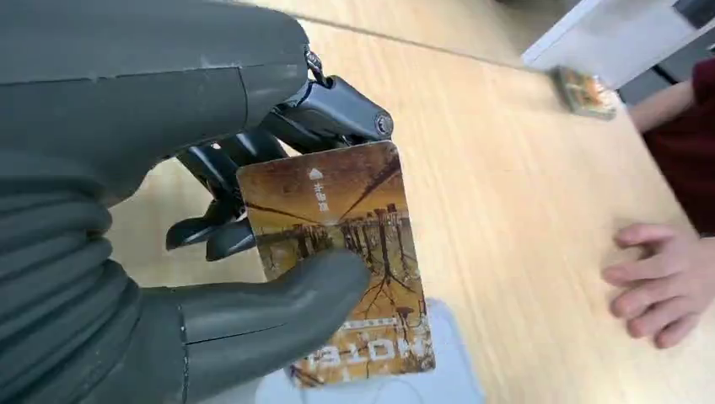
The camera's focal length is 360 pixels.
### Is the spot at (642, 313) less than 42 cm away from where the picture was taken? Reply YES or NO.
YES

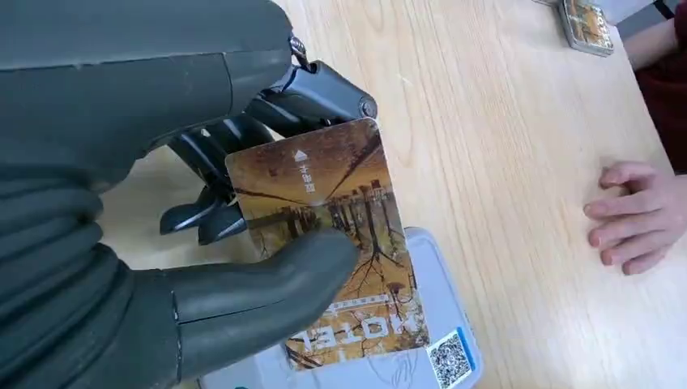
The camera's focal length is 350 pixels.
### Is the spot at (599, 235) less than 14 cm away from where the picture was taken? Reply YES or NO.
NO

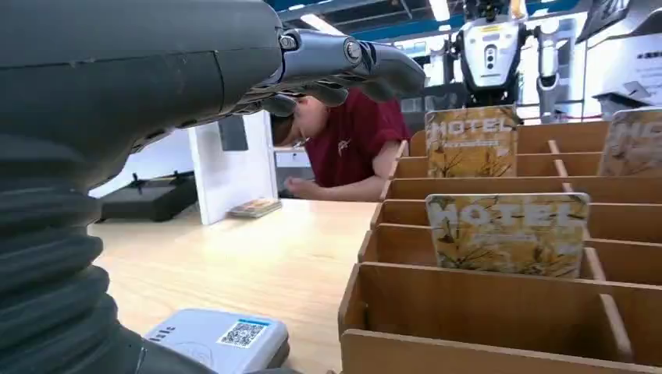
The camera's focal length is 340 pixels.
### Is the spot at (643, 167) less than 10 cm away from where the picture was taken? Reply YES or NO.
NO

